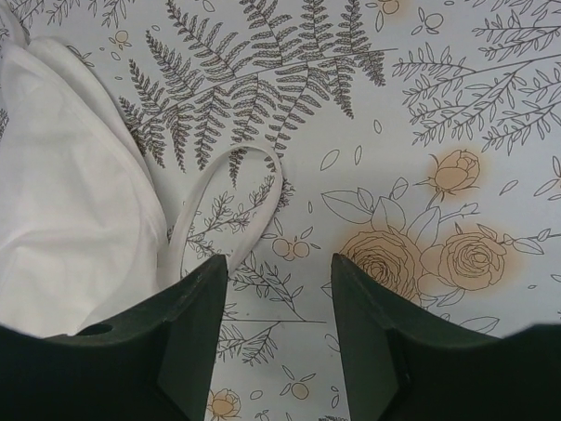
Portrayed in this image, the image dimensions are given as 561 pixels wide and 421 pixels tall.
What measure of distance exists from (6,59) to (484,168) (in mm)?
278

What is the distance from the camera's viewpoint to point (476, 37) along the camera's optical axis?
15.1cm

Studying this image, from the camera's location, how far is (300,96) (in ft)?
0.575

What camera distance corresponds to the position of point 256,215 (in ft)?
0.616

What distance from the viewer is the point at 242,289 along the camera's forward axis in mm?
194

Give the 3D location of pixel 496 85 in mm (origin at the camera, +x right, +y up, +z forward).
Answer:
(90, 52, 151)

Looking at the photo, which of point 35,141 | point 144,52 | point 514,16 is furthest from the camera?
point 35,141

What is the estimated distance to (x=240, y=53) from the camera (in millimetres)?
182

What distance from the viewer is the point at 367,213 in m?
0.171

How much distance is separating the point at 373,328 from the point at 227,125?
5.38 inches

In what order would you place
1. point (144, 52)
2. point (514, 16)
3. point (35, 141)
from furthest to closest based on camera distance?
point (35, 141) > point (144, 52) > point (514, 16)

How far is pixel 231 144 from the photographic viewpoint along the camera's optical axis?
7.40 inches

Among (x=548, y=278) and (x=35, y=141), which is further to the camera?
(x=35, y=141)

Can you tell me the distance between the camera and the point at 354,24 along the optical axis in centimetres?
16.5

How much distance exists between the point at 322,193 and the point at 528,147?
89mm

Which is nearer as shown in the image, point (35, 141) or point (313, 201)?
point (313, 201)

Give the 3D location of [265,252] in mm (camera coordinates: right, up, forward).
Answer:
(-8, -22, 188)

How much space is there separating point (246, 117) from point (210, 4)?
6.0 cm

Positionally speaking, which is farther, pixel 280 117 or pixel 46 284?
pixel 46 284

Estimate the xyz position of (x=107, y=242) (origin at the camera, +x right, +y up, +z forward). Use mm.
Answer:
(-104, -19, 217)

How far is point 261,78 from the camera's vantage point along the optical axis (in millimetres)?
180

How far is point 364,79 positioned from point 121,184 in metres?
0.144

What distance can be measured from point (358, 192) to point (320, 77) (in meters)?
0.057
